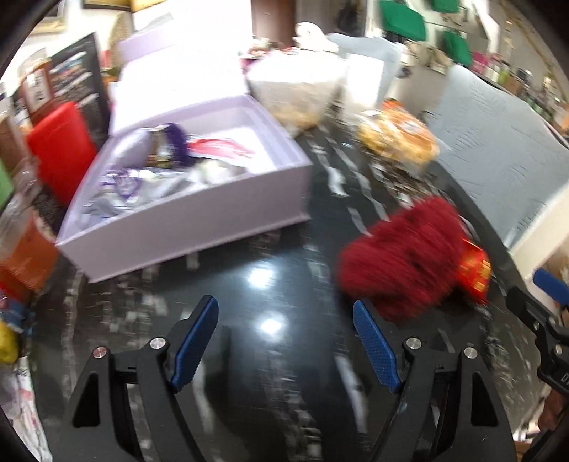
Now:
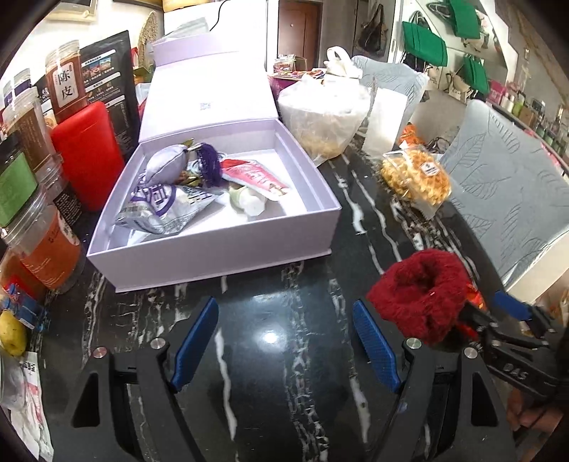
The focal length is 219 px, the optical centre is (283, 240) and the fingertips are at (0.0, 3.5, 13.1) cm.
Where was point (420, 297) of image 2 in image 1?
[411, 255]
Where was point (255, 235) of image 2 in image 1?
[222, 202]
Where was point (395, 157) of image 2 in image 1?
[373, 119]
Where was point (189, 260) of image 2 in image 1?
[157, 238]
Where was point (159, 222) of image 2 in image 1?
[127, 204]
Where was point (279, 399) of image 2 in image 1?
[254, 384]
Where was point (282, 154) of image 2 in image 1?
[254, 129]
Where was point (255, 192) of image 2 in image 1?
[223, 163]
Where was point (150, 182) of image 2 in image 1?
[117, 166]
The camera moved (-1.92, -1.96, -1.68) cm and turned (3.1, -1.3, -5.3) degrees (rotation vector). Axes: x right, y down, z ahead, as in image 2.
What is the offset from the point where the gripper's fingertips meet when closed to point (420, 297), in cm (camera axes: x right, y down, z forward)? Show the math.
Same point in image 1: (411, 255)
Lens distortion: too large to triangulate
Depth by eye: about 14.0 cm
Right of the camera: about 10.5 cm
Down from the camera: about 4.4 cm
From the fingertips = (right, down, depth) - fingertips = (10.5, 4.4, 14.0) - (0.0, 3.5, 13.1) = (10.5, 0.9, 0.9) cm
Is that point where the fingertips would close? no
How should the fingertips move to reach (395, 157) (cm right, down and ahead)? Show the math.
Same point in image 1: (373, 119)
Lens distortion: too large to triangulate
Depth by eye: about 26.5 cm
Right of the camera: about 15.9 cm
Down from the camera: about -11.7 cm
From the fingertips = (right, down, depth) - fingertips = (15.9, -11.7, 26.5) - (0.0, 3.5, 13.1) = (15.9, -15.2, 13.4) cm
Is that point where the fingertips would close? no
